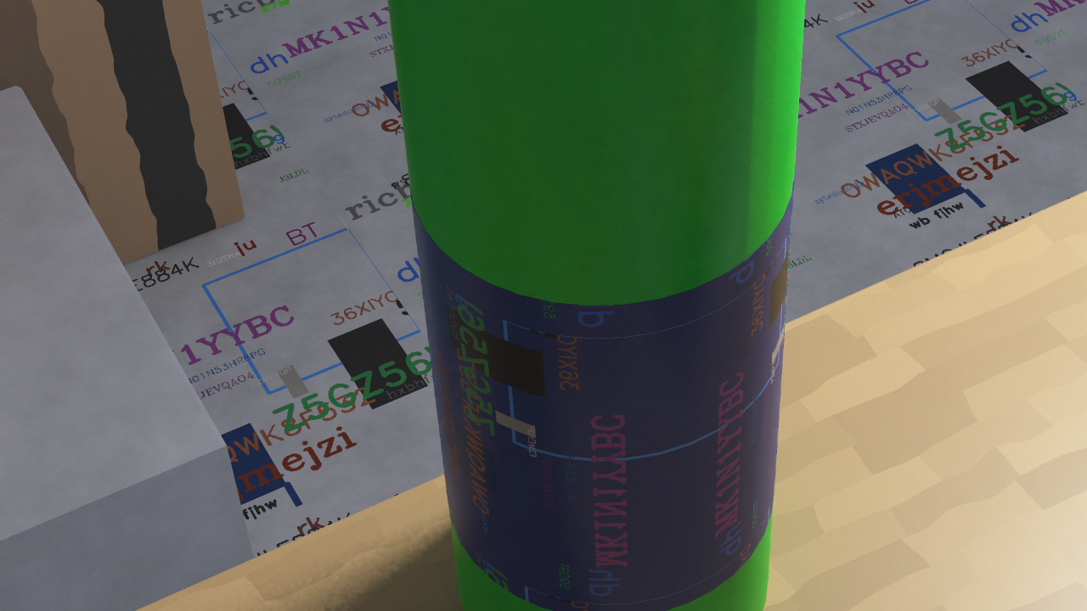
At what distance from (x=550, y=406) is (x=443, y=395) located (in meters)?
0.041

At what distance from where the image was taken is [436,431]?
1814mm

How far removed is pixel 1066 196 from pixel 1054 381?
1424 millimetres

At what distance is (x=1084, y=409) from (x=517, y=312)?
24.1 cm

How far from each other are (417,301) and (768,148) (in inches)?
59.54

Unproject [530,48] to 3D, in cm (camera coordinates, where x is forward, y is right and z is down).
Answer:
(38.6, -0.3, -4.9)

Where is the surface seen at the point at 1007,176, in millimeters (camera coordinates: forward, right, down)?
(2014, 461, -128)

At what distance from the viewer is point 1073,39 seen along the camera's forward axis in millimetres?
2159

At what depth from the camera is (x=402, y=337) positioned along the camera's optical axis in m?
1.896

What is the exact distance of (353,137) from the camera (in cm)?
209.8

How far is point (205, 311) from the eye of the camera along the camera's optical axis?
193.0 cm

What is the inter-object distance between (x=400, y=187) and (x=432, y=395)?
0.284 metres

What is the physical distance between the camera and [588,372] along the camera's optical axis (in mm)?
449

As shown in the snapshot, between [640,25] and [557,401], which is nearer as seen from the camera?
[640,25]

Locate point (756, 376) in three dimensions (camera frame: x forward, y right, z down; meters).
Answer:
(0.476, 0.050, 0.017)

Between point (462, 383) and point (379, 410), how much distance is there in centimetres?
136.7

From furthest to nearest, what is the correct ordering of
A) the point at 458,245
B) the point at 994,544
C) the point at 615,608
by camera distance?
the point at 994,544
the point at 615,608
the point at 458,245

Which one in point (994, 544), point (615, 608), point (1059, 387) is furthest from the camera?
point (1059, 387)

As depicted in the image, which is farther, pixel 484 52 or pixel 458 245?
pixel 458 245

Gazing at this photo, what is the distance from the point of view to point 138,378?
5.026 ft

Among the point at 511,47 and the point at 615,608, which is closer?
the point at 511,47

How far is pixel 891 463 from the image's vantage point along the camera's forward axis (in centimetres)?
59.9

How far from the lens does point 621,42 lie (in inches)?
15.07
